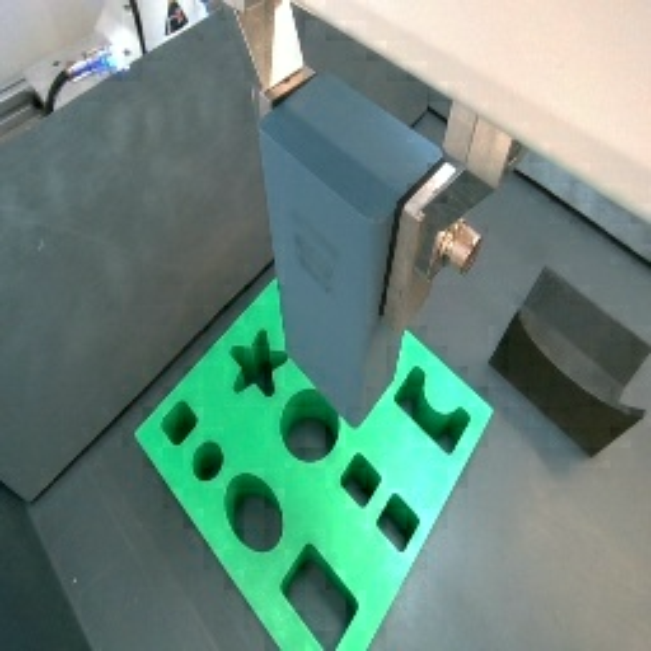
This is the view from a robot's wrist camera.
How far off is the green board @ [306, 471] from whoever took this picture? (Unit: m) Just the number.
Answer:
0.34
Which has the larger depth value, the spot at [133, 102] or the spot at [245, 593]?
Answer:
spot at [133, 102]
Guess how far the spot at [408, 222] is from the lens. (Unit: m) Just the number.
Answer:
0.11
